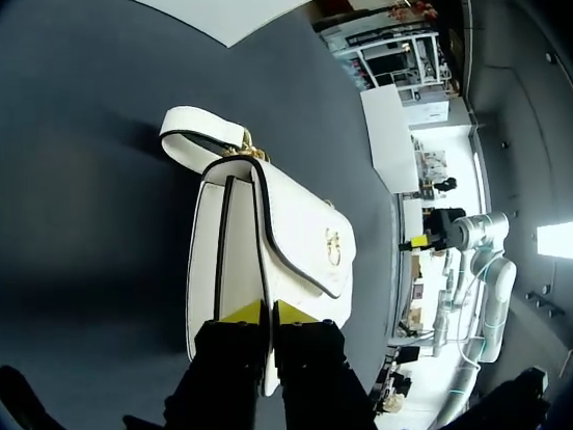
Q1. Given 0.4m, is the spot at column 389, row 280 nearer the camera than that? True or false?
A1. False

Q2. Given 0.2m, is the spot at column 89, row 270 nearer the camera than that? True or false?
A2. True

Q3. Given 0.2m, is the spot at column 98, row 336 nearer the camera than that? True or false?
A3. True

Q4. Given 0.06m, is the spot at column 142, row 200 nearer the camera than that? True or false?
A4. False

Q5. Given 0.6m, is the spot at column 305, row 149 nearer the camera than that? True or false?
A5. True

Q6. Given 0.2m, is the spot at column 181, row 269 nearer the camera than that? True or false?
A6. True

